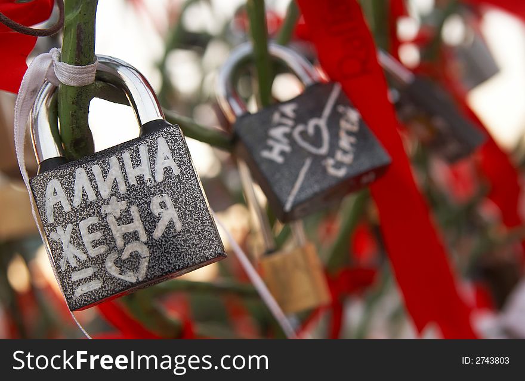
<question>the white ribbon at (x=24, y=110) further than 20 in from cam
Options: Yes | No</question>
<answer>No</answer>
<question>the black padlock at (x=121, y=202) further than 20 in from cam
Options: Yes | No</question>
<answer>No</answer>
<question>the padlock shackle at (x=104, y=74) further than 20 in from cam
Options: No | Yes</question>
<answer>No</answer>
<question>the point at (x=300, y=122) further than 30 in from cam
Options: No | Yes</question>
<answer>No</answer>
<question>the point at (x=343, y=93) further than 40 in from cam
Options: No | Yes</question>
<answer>No</answer>
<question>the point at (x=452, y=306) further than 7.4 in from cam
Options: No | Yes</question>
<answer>Yes</answer>
